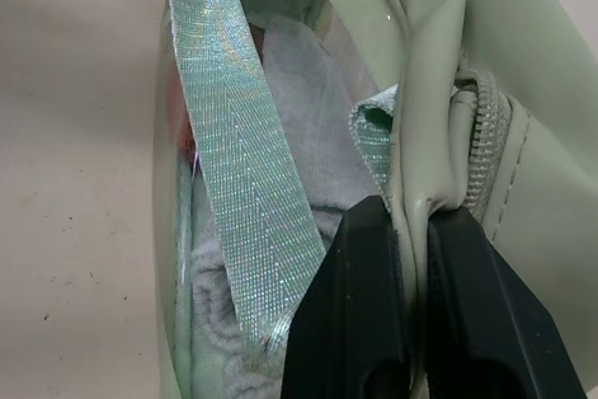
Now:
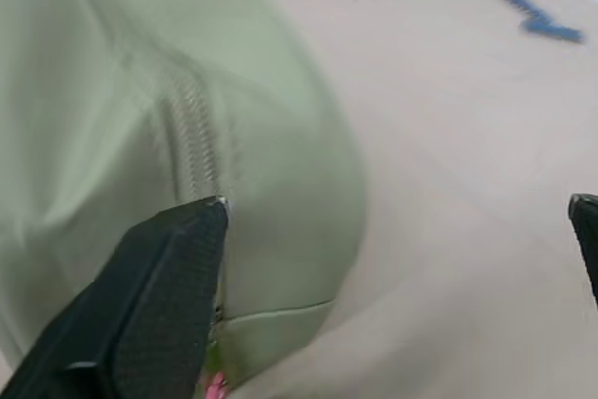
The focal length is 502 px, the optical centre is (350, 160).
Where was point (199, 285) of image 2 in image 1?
on the gripper
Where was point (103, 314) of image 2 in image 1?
on the gripper
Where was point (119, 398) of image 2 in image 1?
on the gripper
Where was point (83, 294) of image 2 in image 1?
on the gripper
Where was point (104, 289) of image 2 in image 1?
on the gripper
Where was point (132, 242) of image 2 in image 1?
on the gripper
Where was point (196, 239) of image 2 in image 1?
on the gripper
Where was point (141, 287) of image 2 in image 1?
on the gripper
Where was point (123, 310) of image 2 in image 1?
on the gripper
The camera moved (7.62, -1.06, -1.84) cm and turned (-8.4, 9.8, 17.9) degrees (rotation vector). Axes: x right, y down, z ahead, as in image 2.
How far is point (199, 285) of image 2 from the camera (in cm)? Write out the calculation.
Match in image 1: it moves with the camera, so can't triangulate
Estimated depth: about 8.3 cm
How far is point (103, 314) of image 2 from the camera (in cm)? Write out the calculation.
Match in image 1: it moves with the camera, so can't triangulate
Estimated depth: about 6.2 cm
